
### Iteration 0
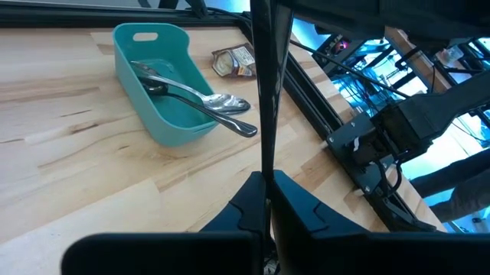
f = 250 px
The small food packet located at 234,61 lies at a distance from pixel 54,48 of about 23.7 cm.
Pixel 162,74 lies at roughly 35.5 cm from the camera.

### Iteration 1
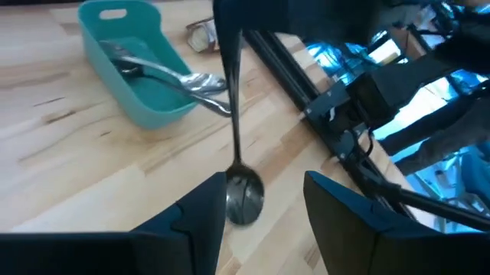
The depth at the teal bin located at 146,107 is 25.0 cm.

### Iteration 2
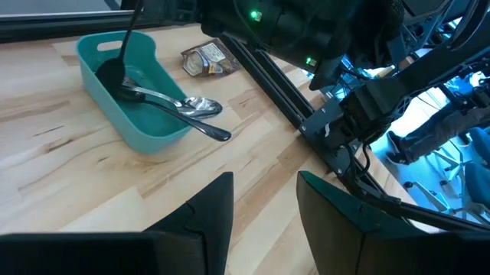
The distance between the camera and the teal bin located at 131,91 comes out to 31.4 cm.
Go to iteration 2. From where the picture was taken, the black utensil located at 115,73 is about 31.2 cm away.

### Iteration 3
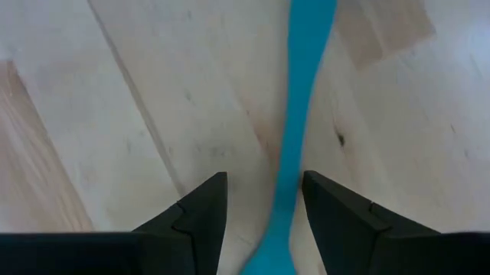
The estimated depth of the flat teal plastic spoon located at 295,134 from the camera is 11.1 cm.
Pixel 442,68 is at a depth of 10.8 cm.
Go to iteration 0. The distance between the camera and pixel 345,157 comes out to 45.4 cm.
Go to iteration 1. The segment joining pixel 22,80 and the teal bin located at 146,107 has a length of 13.4 cm.
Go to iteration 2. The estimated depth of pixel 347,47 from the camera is 21.3 cm.
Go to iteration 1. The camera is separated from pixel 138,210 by 26.3 cm.
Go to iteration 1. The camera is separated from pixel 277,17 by 13.1 cm.
